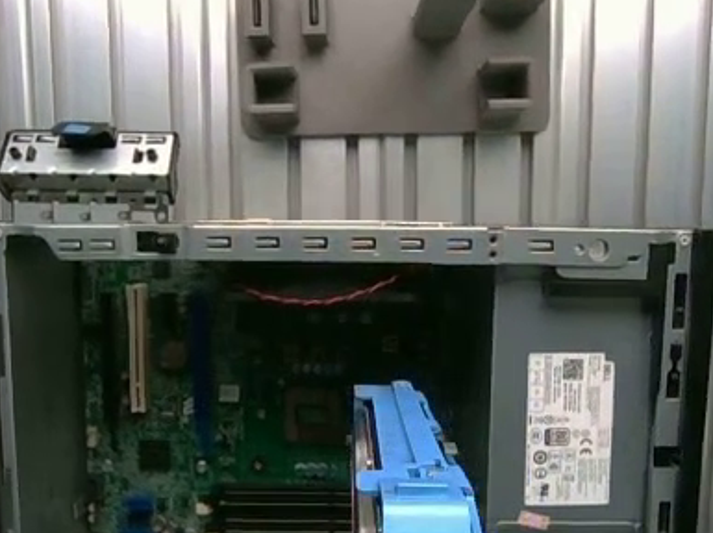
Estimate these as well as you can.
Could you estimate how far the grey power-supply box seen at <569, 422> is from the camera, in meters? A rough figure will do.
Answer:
0.36 meters
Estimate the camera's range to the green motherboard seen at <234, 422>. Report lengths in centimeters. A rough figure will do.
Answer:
50 centimeters
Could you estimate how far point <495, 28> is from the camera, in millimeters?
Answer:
495 millimeters
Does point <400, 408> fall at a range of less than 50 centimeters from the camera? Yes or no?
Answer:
yes
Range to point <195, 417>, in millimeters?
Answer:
494 millimeters
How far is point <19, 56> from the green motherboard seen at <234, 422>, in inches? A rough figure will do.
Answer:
11 inches
